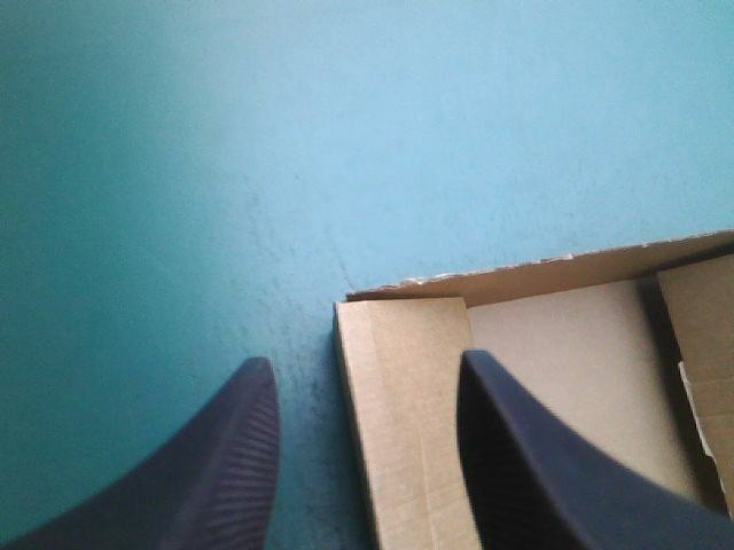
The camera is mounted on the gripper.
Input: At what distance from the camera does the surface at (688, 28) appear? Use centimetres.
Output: 47.9 cm
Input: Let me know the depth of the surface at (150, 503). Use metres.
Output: 0.067 m
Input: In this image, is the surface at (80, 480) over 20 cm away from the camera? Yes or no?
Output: yes
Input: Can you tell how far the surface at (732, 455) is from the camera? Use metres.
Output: 0.339 m
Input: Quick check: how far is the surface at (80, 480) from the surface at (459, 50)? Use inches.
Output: 15.4 in
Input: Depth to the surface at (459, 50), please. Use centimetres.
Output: 44.5 cm
